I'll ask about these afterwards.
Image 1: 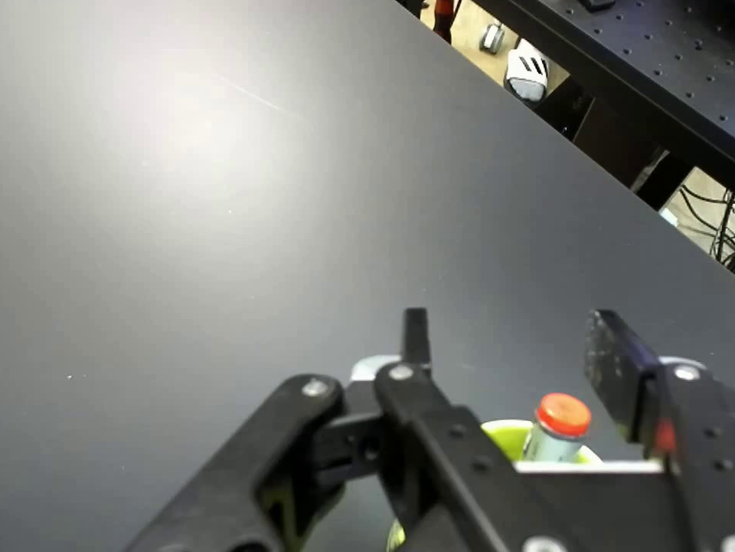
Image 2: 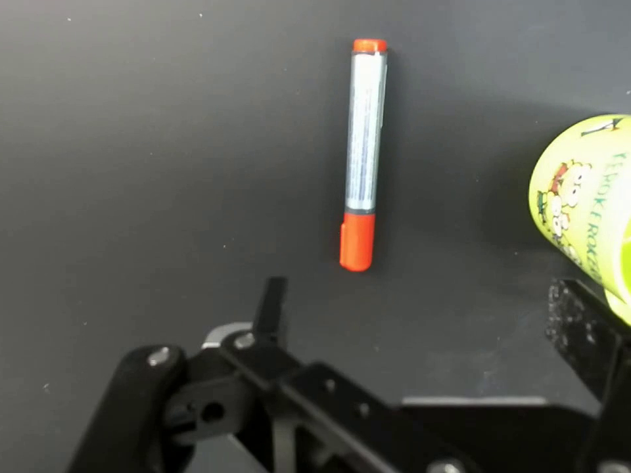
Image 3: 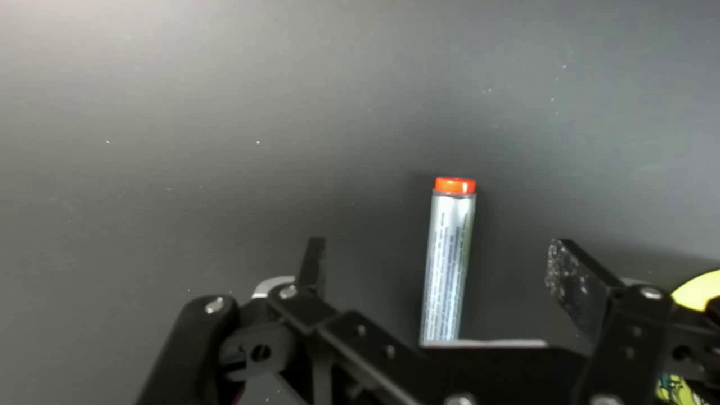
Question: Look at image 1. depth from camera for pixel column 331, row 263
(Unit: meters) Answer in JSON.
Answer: {"value_m": 0.352}

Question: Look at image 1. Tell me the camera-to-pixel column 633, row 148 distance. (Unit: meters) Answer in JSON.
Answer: {"value_m": 0.525}

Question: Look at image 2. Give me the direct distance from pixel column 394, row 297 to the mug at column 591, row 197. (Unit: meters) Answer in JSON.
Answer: {"value_m": 0.133}

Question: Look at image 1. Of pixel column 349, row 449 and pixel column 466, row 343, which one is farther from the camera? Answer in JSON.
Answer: {"value": "pixel column 466, row 343"}

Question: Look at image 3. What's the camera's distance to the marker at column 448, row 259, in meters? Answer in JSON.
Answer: {"value_m": 0.180}

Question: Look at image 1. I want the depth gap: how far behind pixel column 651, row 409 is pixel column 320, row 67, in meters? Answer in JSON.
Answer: {"value_m": 0.316}

